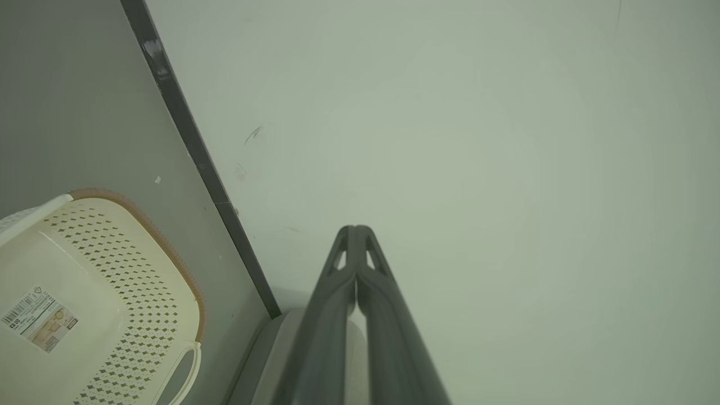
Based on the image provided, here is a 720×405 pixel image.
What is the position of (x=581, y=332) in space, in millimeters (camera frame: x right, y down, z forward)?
(614, 374, 740)

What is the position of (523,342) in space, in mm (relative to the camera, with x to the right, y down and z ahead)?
(480, 426, 795)

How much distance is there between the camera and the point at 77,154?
1.303ft

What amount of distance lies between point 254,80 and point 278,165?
180mm

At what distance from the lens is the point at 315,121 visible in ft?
1.803

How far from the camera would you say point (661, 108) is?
433 millimetres

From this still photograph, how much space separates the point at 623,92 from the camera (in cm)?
43.3

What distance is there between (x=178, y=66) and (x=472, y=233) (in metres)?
0.706

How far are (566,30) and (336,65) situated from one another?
0.367 metres

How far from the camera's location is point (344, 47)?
1.552ft

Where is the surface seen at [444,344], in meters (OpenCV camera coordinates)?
(0.264, 0.461, 0.856)

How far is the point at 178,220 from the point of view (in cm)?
58.0

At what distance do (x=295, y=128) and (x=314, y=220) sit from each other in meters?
0.230

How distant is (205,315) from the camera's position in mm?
437

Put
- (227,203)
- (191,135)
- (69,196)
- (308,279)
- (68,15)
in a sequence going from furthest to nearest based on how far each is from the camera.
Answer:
(308,279) → (227,203) → (191,135) → (68,15) → (69,196)

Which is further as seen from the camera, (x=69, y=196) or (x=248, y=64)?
(x=248, y=64)

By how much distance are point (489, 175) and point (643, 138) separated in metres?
0.263

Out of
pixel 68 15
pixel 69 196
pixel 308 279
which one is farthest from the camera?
pixel 308 279

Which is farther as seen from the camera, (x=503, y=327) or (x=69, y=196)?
(x=503, y=327)

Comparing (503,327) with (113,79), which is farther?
(503,327)

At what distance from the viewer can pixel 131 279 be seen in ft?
1.354

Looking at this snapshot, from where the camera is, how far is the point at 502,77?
45.6 centimetres

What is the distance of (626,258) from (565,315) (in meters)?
0.219
